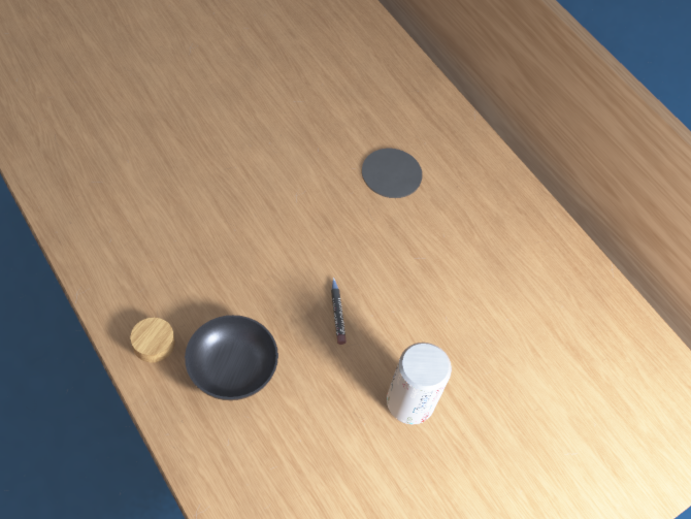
Operator: From this vantage point, how far off is the cylinder at pixel (153, 339)? Tell me briefly.
Robot: About 113.7 cm.
Operator: What's the depth of point (372, 168) in this frame? Tell me briefly.
Robot: Estimated at 135.2 cm.
Operator: distance camera the bowl at pixel (231, 357)
Tell me briefly.
Robot: It's about 115.5 cm away.
Operator: Compare the depth of point (138, 438) and the can at pixel (418, 383). Which is farther? Tell me briefly.
Robot: Farther: point (138, 438)
